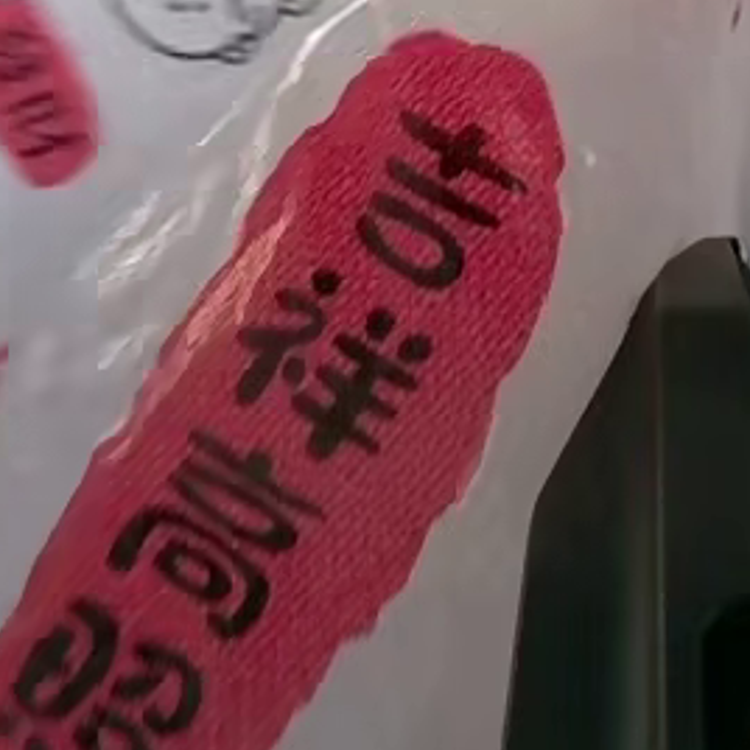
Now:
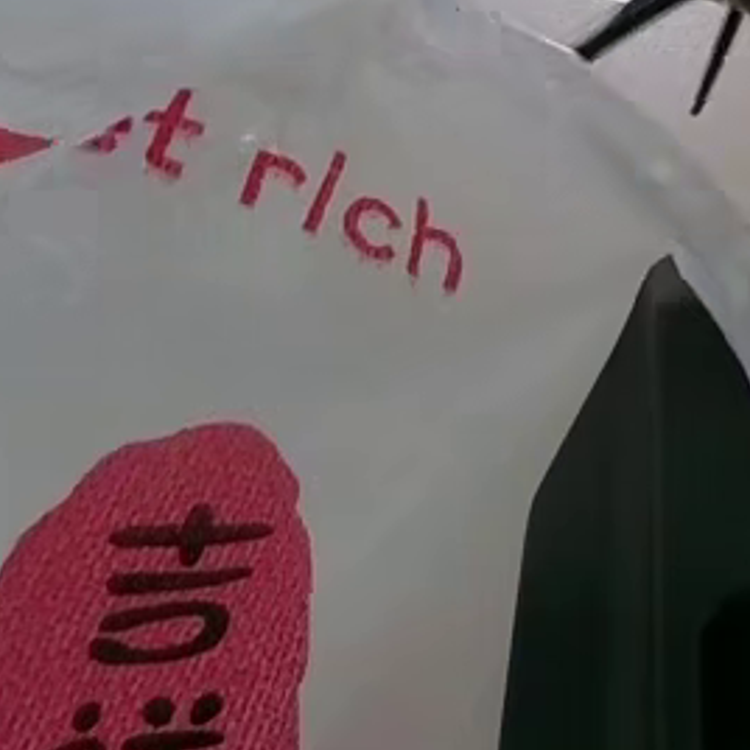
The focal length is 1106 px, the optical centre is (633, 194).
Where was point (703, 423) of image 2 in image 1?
on the gripper
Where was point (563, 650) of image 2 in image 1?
on the gripper
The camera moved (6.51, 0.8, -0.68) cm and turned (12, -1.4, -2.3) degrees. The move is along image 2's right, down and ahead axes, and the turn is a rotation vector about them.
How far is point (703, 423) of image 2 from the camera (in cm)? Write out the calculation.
In image 1: it moves with the camera, so can't triangulate
Depth by eye ≈ 6.8 cm
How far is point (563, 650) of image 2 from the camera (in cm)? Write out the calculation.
In image 1: it moves with the camera, so can't triangulate
Depth by eye ≈ 5.9 cm
